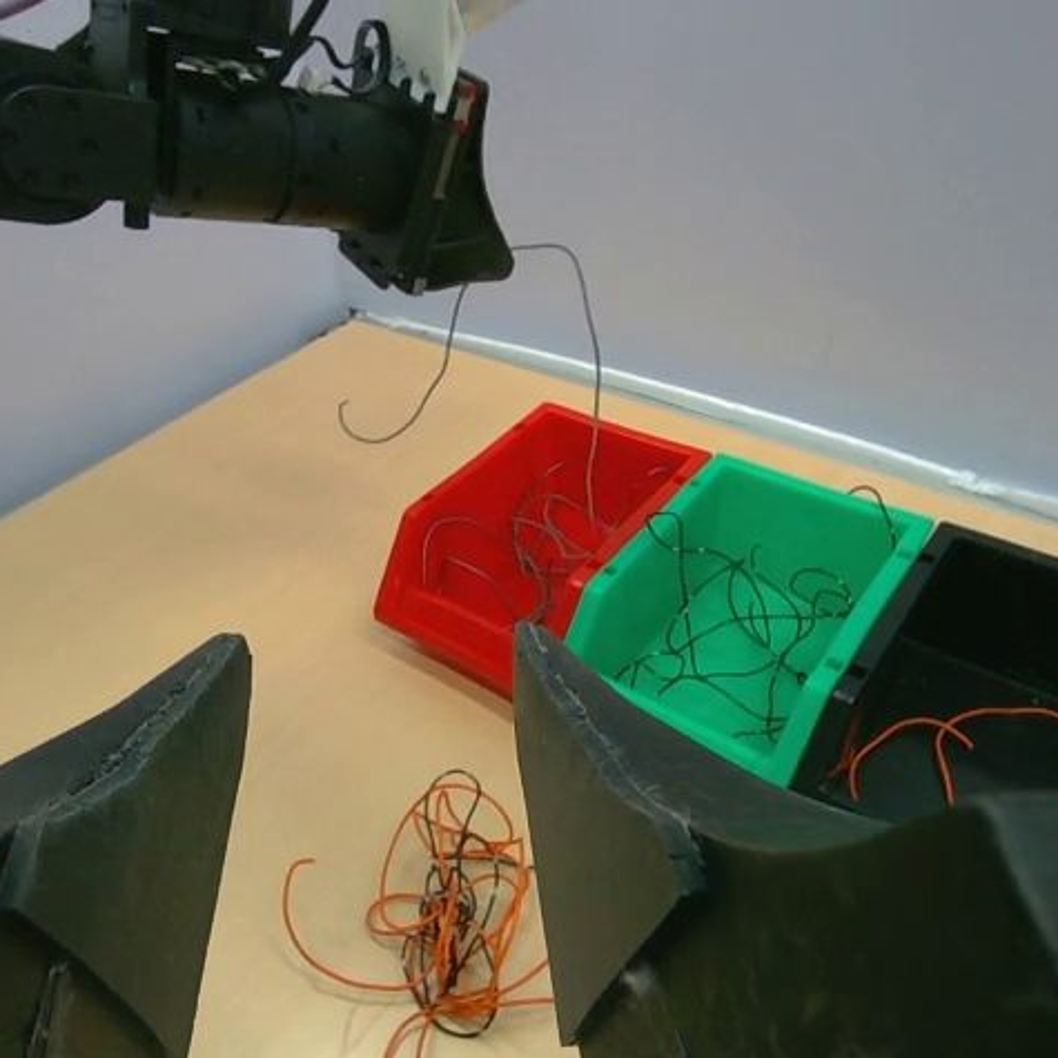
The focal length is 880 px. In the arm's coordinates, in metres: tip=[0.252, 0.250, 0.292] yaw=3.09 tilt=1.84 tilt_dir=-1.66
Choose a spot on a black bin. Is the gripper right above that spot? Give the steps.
Black bin: pixel (996, 624)
Spot straight below the gripper: below the image
Offset right in the image ≈ 0.270 m
Offset up in the image ≈ 0.226 m
Image right, in the arm's axes = (cos(yaw), sin(yaw)) = (cos(3.09), sin(3.09)) = (-0.999, 0.052)
Image up, in the arm's axes = (-sin(yaw), cos(yaw)) = (-0.052, -0.999)
Move = offset right * image right + offset up * image up = 0.270 * (-0.999, 0.052) + 0.226 * (-0.052, -0.999) = (-0.281, -0.212) m
Target = tip + move = (0.252, 0.250) + (-0.281, -0.212) = (-0.029, 0.038) m
Length of the move = sqrt((-0.281)^2 + (-0.212)^2) = 0.352 m
Lined up (within 0.02 m)? 0.352 >= 0.02, so no
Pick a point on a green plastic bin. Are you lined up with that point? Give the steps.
Green plastic bin: pixel (778, 546)
Spot straight below the gripper: below the image
Offset right in the image ≈ 0.186 m
Offset up in the image ≈ 0.300 m
Image right, in the arm's axes = (cos(yaw), sin(yaw)) = (cos(3.09), sin(3.09)) = (-0.999, 0.052)
Image up, in the arm's axes = (-sin(yaw), cos(yaw)) = (-0.052, -0.999)
Move = offset right * image right + offset up * image up = 0.186 * (-0.999, 0.052) + 0.300 * (-0.052, -0.999) = (-0.201, -0.290) m
Target = tip + move = (0.252, 0.250) + (-0.201, -0.290) = (0.051, -0.040) m
Length of the move = sqrt((-0.201)^2 + (-0.290)^2) = 0.353 m
Lined up (within 0.02 m)? 0.353 >= 0.02, so no
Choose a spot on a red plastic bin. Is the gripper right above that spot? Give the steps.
Red plastic bin: pixel (497, 551)
Spot straight below the gripper: below the image
Offset right in the image ≈ 0.027 m
Offset up in the image ≈ 0.347 m
Image right, in the arm's axes = (cos(yaw), sin(yaw)) = (cos(3.09), sin(3.09)) = (-0.999, 0.052)
Image up, in the arm's axes = (-sin(yaw), cos(yaw)) = (-0.052, -0.999)
Move = offset right * image right + offset up * image up = 0.027 * (-0.999, 0.052) + 0.347 * (-0.052, -0.999) = (-0.045, -0.345) m
Target = tip + move = (0.252, 0.250) + (-0.045, -0.345) = (0.207, -0.095) m
Length of the move = sqrt((-0.045)^2 + (-0.345)^2) = 0.348 m
Lined up (within 0.02 m)? 0.348 >= 0.02, so no
